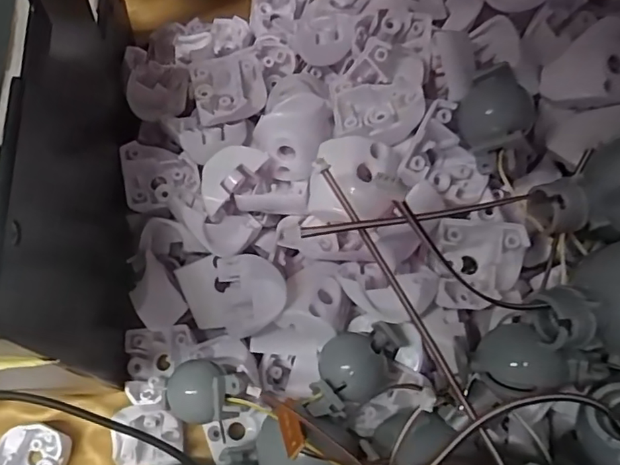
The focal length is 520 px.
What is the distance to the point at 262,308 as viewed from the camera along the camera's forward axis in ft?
0.65

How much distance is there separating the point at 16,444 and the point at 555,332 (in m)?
0.22

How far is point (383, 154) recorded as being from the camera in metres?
0.20

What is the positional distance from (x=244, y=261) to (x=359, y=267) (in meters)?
0.05

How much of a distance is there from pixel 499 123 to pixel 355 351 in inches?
3.78

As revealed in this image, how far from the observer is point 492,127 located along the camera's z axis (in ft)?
0.66

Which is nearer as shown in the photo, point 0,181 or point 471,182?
point 0,181

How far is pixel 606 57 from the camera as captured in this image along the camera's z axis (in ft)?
0.70

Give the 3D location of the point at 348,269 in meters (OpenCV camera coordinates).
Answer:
(0.014, 0.015, 0.214)

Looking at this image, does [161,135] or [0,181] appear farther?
[161,135]

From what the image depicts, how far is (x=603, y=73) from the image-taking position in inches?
8.38

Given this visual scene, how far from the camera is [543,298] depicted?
0.16 metres

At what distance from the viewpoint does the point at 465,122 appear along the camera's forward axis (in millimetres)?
205

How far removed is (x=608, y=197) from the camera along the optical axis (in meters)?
0.19

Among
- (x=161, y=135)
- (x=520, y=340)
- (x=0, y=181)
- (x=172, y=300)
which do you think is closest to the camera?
(x=0, y=181)

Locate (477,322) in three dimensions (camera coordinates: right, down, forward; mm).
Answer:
(62, 35, 208)

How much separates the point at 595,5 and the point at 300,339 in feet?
0.62

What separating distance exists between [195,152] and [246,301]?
2.66 inches

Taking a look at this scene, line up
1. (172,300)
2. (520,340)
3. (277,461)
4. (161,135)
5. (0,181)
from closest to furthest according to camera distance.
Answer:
(0,181), (520,340), (277,461), (172,300), (161,135)

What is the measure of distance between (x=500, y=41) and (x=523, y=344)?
12.5 cm

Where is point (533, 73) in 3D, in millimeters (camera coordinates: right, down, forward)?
(86, -62, 225)

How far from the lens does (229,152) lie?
0.660 ft

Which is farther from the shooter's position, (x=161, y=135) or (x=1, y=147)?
(x=161, y=135)
